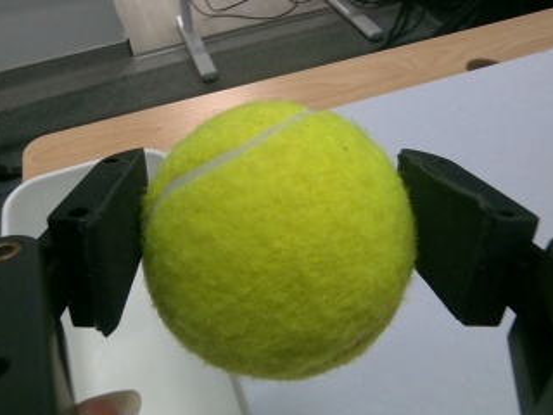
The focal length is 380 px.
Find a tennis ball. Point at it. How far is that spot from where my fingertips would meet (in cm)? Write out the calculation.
Where the fingertips would meet: at (263, 191), depth ~ 10.8 cm
Tennis ball: at (279, 229), depth ~ 7.4 cm
Ahead = object depth - fingertip depth = 7.4 - 10.8 = -3.4 cm
Right of the fingertips ~ 0.2 cm
Down from the fingertips ~ 0.9 cm
Distance = sqrt(ahead**2 + right**2 + down**2) = sqrt((-3.4)**2 + 0.2**2 + 0.9**2) = 3.5 cm
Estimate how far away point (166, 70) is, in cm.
163.7
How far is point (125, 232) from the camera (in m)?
0.09
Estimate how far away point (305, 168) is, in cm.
7.7
